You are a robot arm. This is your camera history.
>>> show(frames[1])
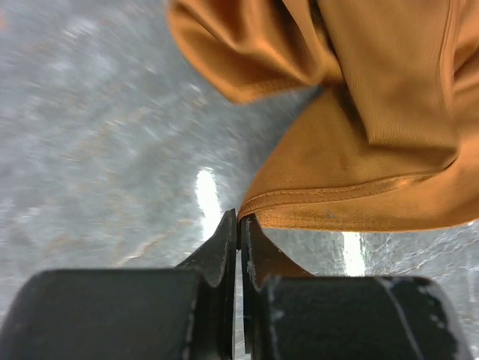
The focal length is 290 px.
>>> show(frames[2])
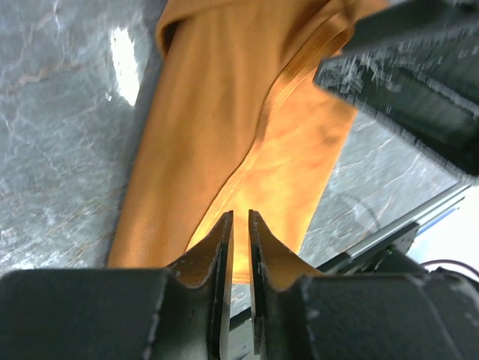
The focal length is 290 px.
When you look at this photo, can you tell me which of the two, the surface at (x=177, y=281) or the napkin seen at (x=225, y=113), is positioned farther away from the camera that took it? the napkin seen at (x=225, y=113)
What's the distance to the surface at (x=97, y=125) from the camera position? around 140mm
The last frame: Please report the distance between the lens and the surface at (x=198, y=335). around 62mm
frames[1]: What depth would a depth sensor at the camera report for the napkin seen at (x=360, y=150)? around 161mm
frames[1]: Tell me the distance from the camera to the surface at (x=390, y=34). around 139mm
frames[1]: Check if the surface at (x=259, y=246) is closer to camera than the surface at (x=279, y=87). yes
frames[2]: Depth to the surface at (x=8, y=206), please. around 135mm
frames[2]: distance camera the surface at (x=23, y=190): around 135mm
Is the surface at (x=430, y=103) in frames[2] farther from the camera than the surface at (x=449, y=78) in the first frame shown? no
